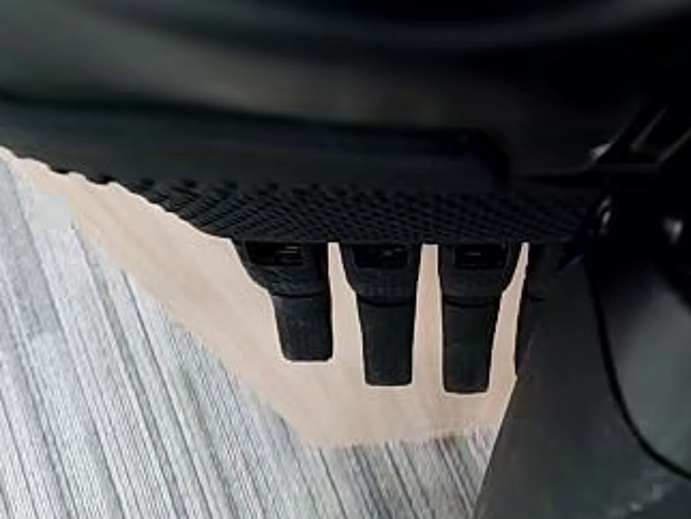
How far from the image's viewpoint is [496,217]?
78 mm

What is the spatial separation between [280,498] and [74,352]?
25.5cm

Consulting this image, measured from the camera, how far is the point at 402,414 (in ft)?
1.647

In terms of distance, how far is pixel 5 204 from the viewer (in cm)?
76.7

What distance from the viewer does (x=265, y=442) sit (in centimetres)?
62.2

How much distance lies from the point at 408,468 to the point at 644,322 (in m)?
0.579

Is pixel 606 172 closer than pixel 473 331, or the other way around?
pixel 606 172

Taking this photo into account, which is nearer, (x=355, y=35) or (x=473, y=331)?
(x=355, y=35)

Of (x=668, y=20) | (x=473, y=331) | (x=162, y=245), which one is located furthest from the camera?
(x=162, y=245)

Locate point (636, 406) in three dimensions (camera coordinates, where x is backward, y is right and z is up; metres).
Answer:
(-0.049, 0.023, -0.012)

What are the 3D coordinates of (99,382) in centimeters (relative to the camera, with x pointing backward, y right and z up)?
(-66.7, -23.7, -12.3)

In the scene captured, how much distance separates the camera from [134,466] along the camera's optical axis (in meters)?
0.627

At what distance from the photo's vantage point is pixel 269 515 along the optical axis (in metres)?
0.592

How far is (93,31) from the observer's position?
0.181 feet

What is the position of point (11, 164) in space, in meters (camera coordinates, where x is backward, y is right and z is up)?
(-0.788, -0.353, 0.096)

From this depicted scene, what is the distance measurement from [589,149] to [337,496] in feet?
1.910

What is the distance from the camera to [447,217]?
0.079 m

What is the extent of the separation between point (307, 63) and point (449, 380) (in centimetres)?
14.5

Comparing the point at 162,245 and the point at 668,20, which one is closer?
the point at 668,20

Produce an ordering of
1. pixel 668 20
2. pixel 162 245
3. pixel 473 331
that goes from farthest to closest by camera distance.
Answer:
pixel 162 245
pixel 473 331
pixel 668 20

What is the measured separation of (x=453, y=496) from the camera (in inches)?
22.83

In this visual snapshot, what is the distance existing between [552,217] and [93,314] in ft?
2.253
